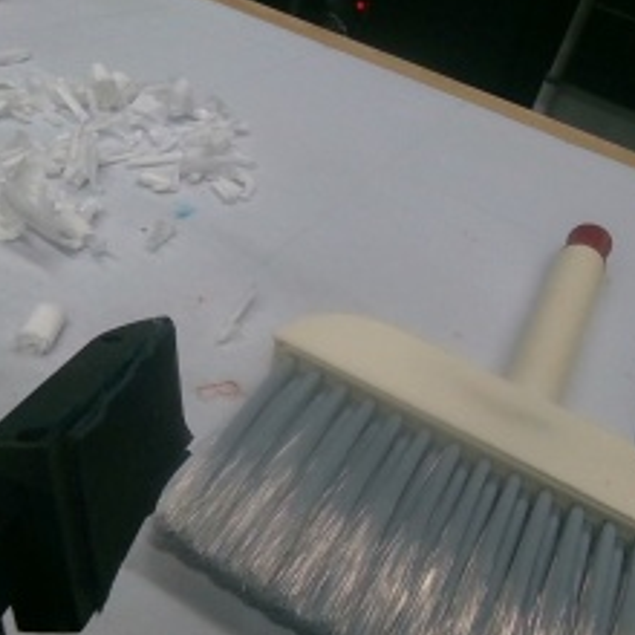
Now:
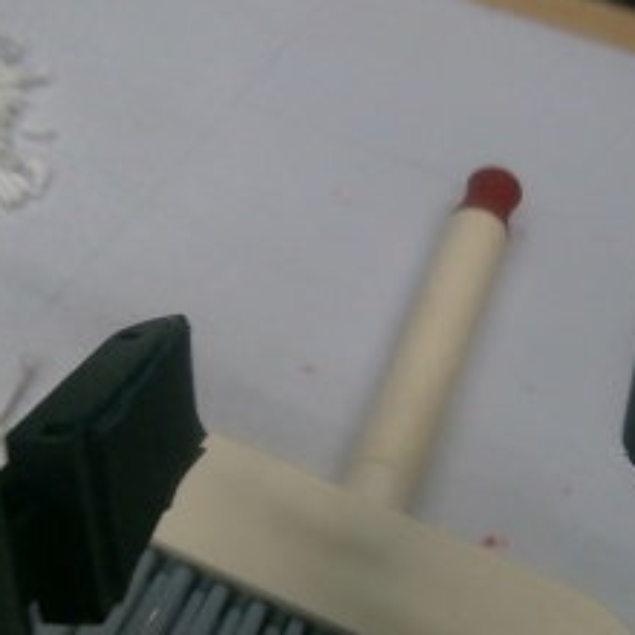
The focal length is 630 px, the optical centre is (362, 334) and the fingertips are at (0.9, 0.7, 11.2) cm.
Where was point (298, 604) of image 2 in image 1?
[488, 442]
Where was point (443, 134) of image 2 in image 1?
[543, 207]
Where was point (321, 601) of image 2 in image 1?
[506, 444]
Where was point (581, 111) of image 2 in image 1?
out of view
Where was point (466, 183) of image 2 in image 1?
[566, 236]
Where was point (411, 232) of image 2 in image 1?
[526, 262]
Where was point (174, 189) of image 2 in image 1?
[345, 210]
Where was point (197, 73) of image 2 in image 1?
[355, 145]
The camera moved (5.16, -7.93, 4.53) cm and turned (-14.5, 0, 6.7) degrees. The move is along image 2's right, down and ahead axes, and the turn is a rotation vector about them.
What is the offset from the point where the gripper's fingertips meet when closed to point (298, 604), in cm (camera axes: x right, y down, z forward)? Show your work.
In image 1: (488, 442)
Lens distortion: small
Corrected for the turn = (488, 442) rotated by (14.5, 0, -6.7) degrees = (489, 266)
Parallax in y = 266 - 604 = -338 px
Pixels from centre = 266 - 334 = -68 px
Depth = (focal length · move down - pixels from centre · move ahead) / parallax = (630 · (-7.93) - (-68) · 4.53) / (-338) = (-4995.9 - (-308.04)) / (-338) = -4687.86 / (-338) = 13.9 cm
Right of the camera = (x - centre x) · depth / focal length = (298 - 362) · 13.9 / 630 = -1.4 cm
Down from the camera = (y - centre y) · depth / focal length = (604 - 334) · 13.9 / 630 = 6.0 cm
From the fingertips = (right, down, depth) - fingertips = (-1.4, 6.0, 13.9) - (0.9, 0.7, 11.2) = (-2.3, 5.3, 2.7) cm
Between the fingers? no
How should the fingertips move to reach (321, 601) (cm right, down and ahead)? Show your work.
In image 1: (506, 444)
Lens distortion: small
Corrected for the turn = (506, 444) rotated by (14.5, 0, -6.7) degrees = (507, 266)
Parallax in y = 266 - 601 = -335 px
Pixels from centre = 266 - 334 = -68 px
Depth = (focal length · move down - pixels from centre · move ahead) / parallax = (630 · (-7.93) - (-68) · 4.53) / (-335) = (-4995.9 - (-308.04)) / (-335) = -4687.86 / (-335) = 14.0 cm
Right of the camera = (x - centre x) · depth / focal length = (321 - 362) · 14.0 / 630 = -0.9 cm
Down from the camera = (y - centre y) · depth / focal length = (601 - 334) · 14.0 / 630 = 5.9 cm
From the fingertips = (right, down, depth) - fingertips = (-0.9, 5.9, 14.0) - (0.9, 0.7, 11.2) = (-1.8, 5.2, 2.8) cm
Between the fingers? no
